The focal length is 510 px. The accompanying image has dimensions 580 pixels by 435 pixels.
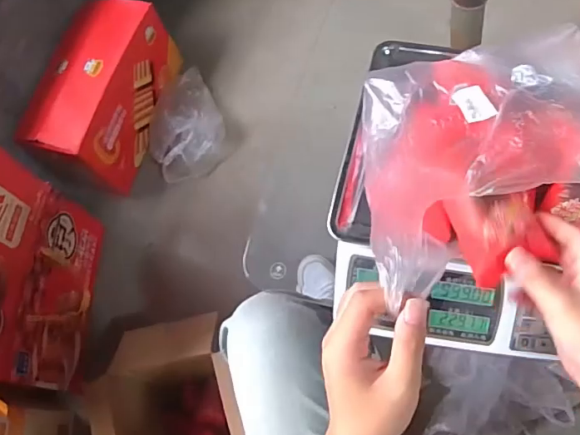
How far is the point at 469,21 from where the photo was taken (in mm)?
1010

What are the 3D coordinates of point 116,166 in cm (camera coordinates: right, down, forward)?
(-43.2, -11.3, 120.4)

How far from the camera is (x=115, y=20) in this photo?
114.8 cm

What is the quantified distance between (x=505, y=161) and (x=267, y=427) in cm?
38.0

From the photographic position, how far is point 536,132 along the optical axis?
0.371 metres

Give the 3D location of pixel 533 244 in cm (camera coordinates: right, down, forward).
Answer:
(19.6, 2.4, 38.1)

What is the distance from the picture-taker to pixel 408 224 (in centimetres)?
35.1

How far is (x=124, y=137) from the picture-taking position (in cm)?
122.1

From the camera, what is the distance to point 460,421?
0.841 metres

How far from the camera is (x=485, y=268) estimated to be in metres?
0.378

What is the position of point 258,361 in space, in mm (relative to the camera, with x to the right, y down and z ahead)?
(-42, 159, 562)

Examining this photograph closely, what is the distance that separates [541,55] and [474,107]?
108 mm

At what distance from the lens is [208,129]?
1211mm

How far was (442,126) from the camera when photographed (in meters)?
0.427
